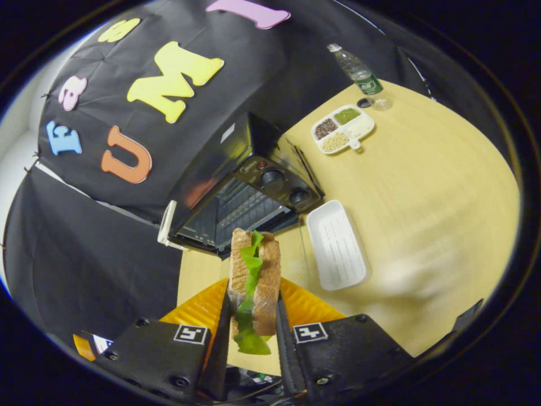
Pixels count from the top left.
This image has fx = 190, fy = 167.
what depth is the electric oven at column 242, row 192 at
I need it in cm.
52.8 cm
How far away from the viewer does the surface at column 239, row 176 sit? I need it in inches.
10.9 in
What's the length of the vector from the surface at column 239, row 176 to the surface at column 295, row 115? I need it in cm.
50.1 cm
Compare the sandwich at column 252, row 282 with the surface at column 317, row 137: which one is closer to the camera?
The sandwich at column 252, row 282
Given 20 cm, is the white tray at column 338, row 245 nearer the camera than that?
No
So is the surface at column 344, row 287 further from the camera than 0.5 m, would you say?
No
